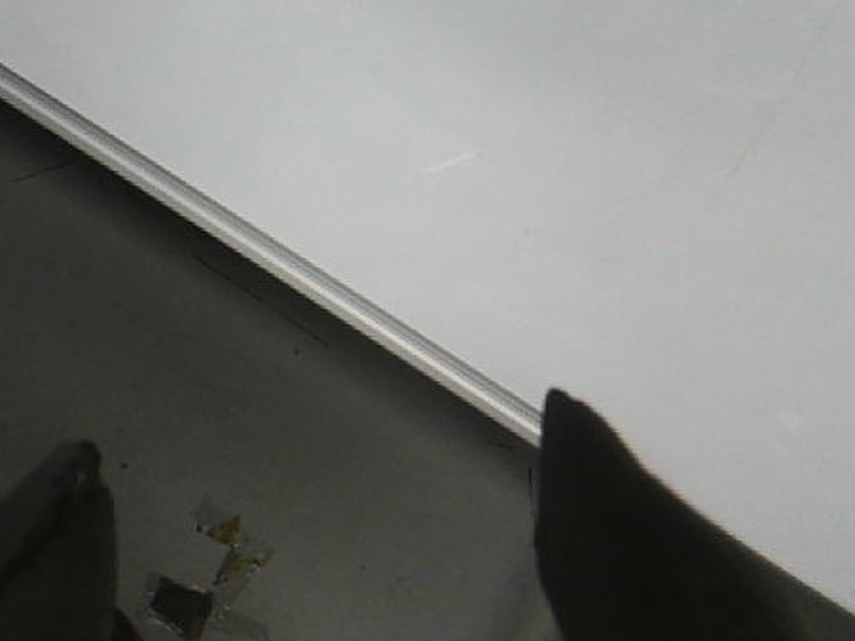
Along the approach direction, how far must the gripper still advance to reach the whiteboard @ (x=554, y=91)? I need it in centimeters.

About 25.6 cm.

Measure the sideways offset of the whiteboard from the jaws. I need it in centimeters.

8.6 cm to the right.

